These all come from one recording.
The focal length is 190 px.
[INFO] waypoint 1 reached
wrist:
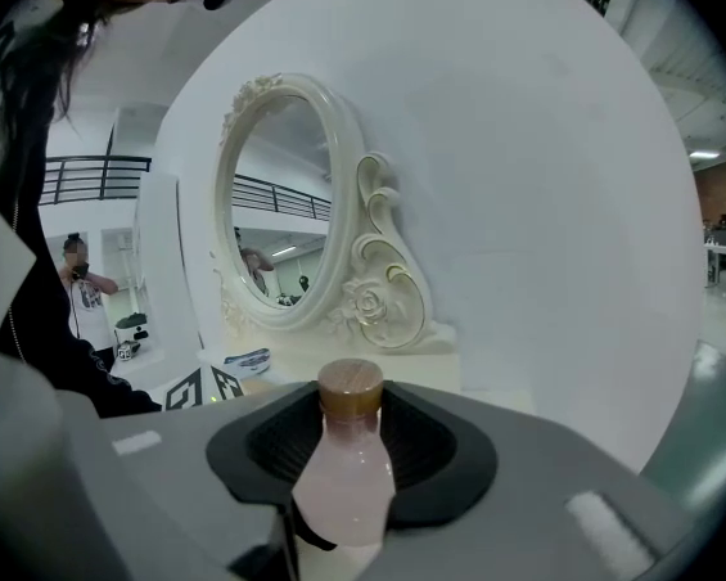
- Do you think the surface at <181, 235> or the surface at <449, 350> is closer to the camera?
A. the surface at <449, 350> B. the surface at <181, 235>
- A
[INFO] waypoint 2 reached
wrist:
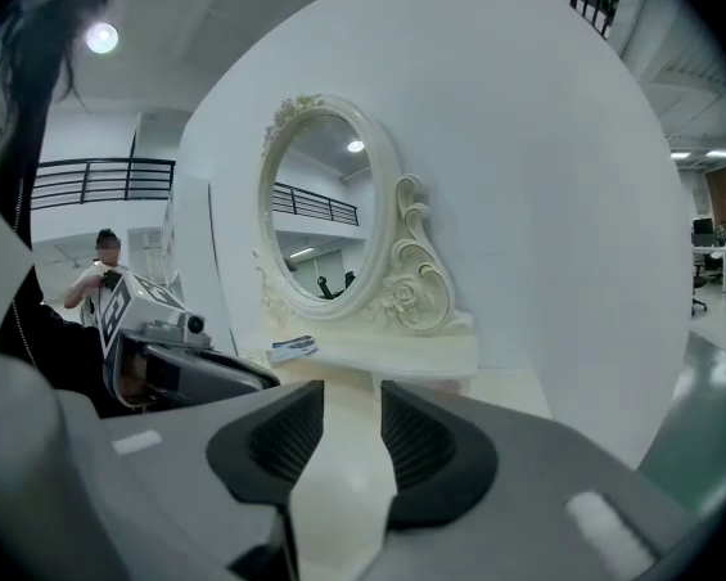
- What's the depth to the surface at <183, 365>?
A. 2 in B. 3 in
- B
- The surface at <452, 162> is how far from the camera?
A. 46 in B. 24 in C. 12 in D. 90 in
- C
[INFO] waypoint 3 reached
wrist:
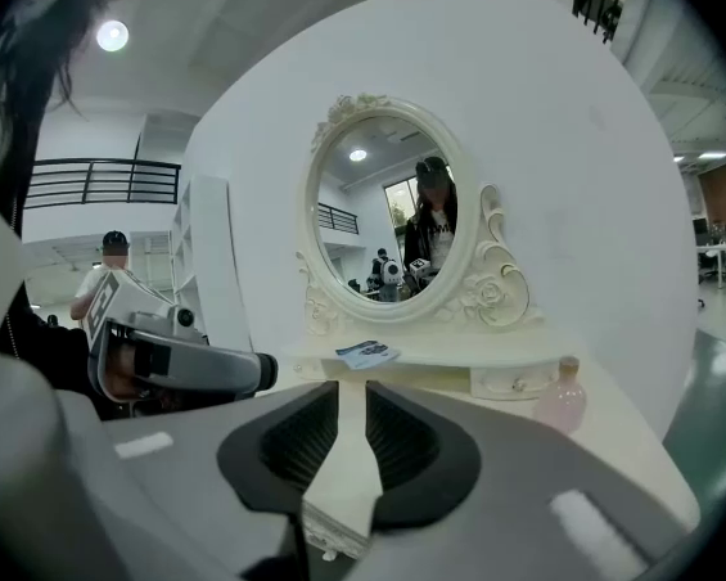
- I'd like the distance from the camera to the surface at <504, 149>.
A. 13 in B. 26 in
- A
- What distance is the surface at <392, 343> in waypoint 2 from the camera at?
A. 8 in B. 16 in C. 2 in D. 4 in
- B
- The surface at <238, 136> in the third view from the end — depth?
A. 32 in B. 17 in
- B
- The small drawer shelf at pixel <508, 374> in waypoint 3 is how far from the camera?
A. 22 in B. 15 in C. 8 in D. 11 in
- D
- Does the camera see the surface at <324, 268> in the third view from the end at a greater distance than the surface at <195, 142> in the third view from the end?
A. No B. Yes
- A
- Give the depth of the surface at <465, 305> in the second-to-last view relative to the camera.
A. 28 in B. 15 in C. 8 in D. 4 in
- B
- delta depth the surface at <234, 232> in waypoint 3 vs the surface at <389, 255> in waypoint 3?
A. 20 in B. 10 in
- A
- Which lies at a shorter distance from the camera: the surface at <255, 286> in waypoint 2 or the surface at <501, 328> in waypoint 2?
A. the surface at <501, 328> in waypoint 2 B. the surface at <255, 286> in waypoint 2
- A
